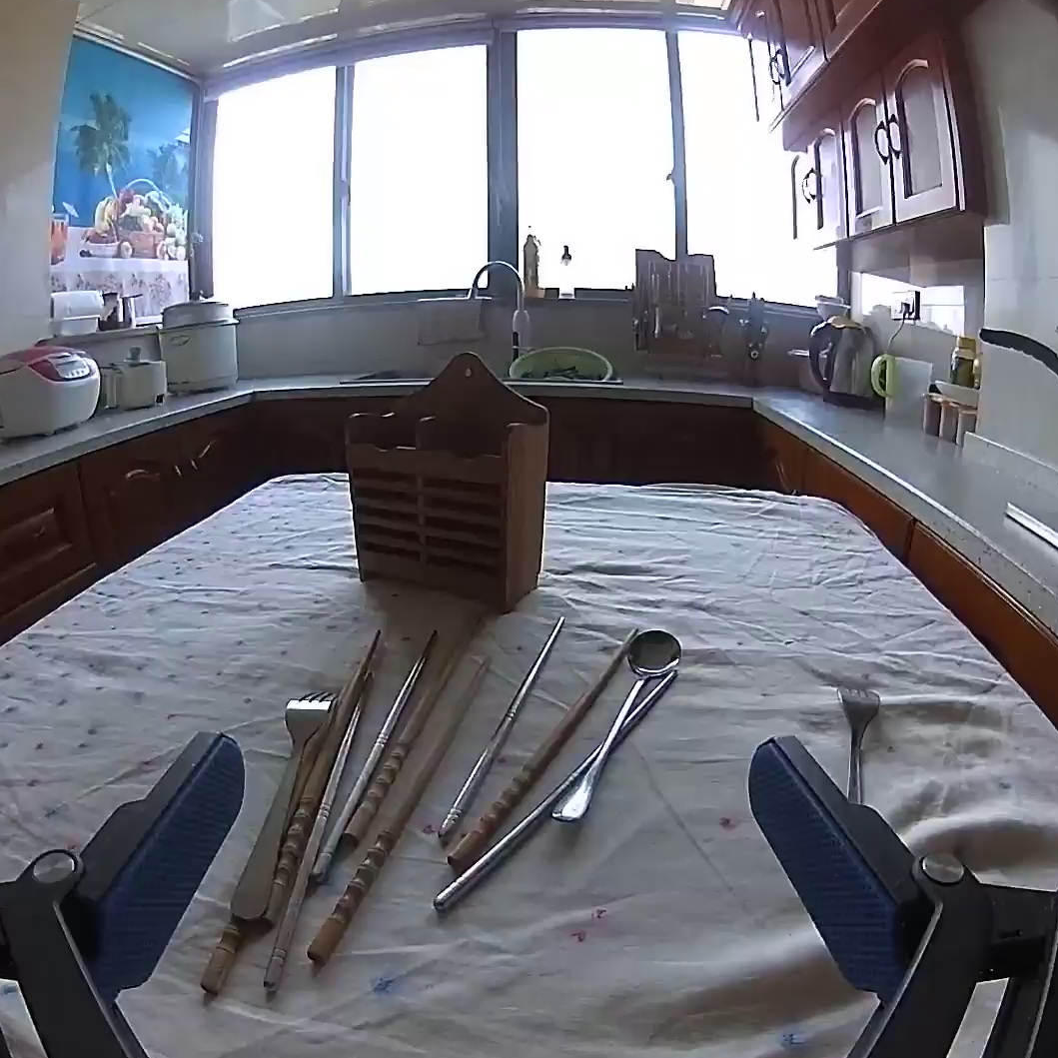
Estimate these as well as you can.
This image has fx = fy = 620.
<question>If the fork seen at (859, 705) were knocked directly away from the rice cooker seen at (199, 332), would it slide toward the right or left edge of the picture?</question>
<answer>right</answer>
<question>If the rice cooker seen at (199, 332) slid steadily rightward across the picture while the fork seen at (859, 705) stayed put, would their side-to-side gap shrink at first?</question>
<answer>yes</answer>
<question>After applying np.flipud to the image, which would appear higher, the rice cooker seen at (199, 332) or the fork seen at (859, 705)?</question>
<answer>the fork</answer>
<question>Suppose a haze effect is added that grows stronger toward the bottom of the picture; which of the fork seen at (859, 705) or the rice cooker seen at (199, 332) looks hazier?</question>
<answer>the fork</answer>
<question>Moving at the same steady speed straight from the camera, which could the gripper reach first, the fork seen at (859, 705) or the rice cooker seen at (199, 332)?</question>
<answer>the fork</answer>
